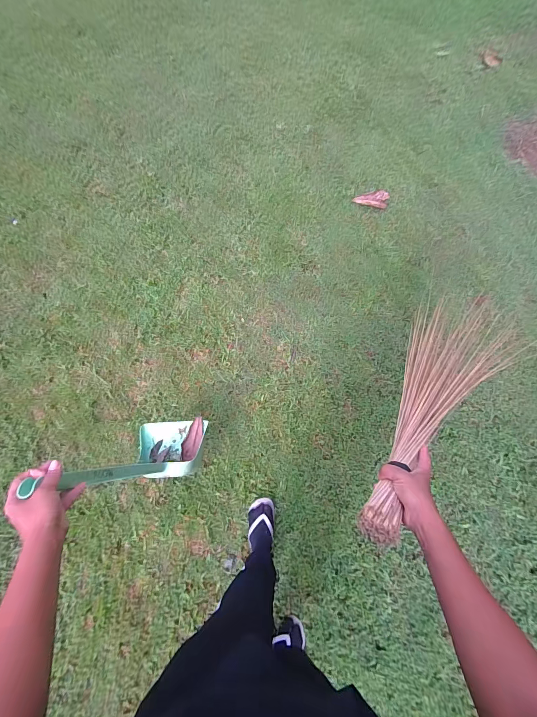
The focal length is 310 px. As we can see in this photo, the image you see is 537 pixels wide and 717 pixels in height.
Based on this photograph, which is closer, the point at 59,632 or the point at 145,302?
the point at 59,632

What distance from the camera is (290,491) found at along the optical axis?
3.662ft

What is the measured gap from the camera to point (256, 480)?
1.15m

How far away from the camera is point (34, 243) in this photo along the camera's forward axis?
150.9cm

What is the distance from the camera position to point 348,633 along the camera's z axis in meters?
0.95

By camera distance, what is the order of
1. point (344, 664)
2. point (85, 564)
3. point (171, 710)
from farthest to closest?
1. point (85, 564)
2. point (344, 664)
3. point (171, 710)

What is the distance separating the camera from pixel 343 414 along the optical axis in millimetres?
1192

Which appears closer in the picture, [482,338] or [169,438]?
[169,438]

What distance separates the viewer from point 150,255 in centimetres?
150.3

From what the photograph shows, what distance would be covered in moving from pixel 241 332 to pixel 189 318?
0.24 meters

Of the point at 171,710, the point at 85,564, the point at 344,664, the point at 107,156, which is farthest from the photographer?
the point at 107,156

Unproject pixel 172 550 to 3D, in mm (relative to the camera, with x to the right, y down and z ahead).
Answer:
(-331, 659, 1070)

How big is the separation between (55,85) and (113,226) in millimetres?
1317

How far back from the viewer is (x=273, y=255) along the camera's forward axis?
1.50 meters

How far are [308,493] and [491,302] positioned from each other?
3.731ft

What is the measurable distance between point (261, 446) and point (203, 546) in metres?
0.39

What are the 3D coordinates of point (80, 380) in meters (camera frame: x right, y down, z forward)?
(-0.772, 0.089, 1.281)

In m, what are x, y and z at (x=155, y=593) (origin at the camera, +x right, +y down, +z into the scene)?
(-0.368, 0.767, 1.017)

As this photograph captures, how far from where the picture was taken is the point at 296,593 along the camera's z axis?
3.286 feet

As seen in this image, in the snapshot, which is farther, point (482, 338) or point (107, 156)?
point (107, 156)

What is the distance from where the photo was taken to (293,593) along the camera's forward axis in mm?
1002

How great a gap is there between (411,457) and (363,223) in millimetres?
1327

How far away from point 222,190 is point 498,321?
1.47 meters
